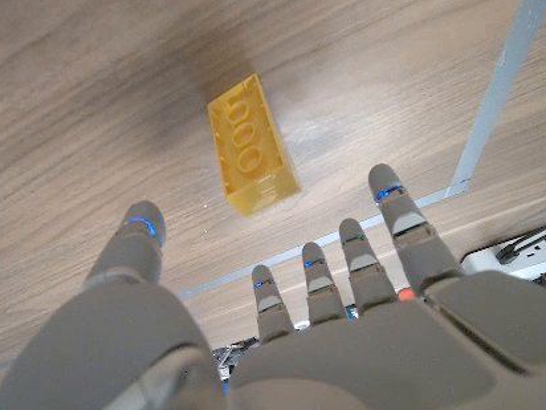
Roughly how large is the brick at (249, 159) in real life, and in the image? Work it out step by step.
Real span ≈ 6.6 cm
Edges: (224, 93), (268, 206)
Apparent span = √((268 - 224)² + (206 - 93)²) = 121 px
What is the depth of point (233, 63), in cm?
15.1
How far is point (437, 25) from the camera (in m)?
0.16
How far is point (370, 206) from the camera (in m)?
0.29
